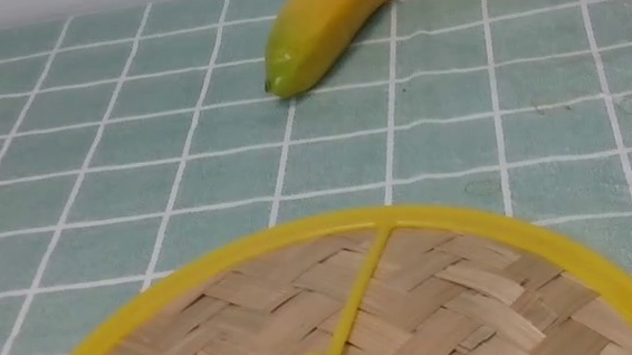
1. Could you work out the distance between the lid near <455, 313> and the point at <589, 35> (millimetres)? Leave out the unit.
173
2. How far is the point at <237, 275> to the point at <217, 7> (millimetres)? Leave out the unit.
219
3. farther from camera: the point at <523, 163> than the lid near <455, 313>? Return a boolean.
true
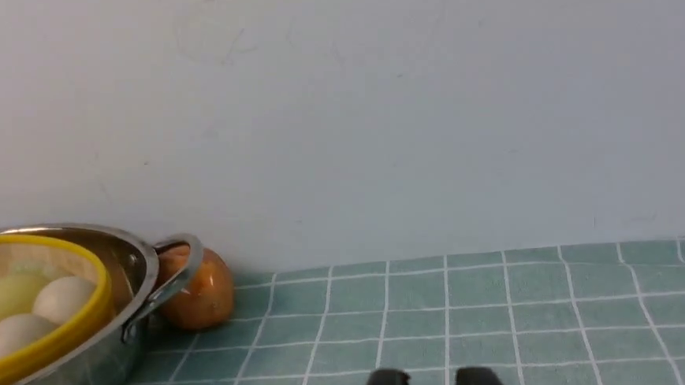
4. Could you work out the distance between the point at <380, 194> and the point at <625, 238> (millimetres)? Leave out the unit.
198
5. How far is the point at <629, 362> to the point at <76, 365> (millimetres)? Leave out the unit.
318
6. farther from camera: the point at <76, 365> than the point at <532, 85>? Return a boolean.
false
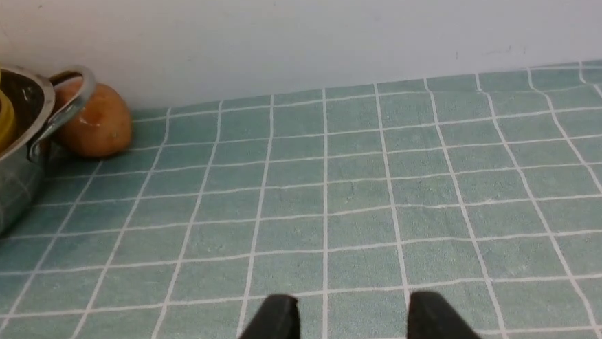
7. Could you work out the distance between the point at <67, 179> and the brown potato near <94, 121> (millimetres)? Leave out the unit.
55
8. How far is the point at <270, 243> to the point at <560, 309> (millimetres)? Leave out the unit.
175
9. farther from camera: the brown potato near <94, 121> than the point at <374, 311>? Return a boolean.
true
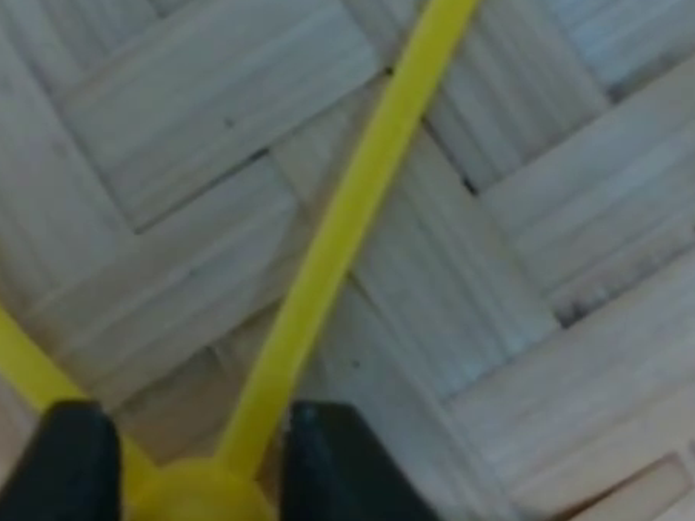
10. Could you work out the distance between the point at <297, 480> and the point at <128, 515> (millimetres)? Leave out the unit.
18
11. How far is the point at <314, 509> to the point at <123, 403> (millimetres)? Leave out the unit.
35
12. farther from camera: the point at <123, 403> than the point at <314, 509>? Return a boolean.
true
